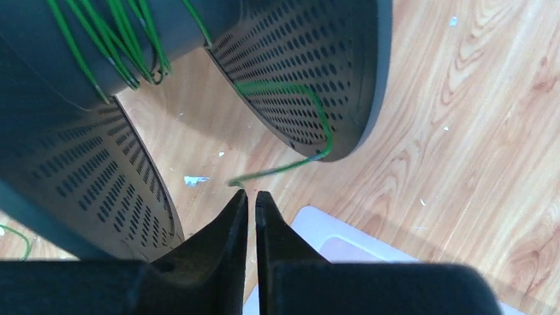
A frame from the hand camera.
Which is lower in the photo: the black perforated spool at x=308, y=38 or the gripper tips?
The gripper tips are lower in the photo.
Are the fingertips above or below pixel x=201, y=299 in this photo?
In the photo, the fingertips are above pixel x=201, y=299.
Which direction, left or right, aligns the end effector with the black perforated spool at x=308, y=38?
I'm going with right.
